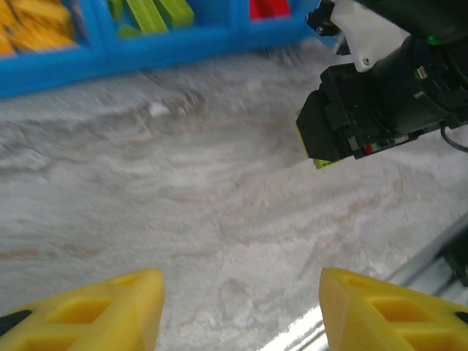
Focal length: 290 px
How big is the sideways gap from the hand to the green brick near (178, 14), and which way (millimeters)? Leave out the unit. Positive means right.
-82
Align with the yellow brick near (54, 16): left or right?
left
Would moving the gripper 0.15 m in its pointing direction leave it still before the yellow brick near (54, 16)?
Yes.
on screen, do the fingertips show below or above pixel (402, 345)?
Above.
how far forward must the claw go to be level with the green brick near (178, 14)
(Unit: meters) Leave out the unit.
0.353
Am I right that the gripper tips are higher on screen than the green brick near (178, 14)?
No.
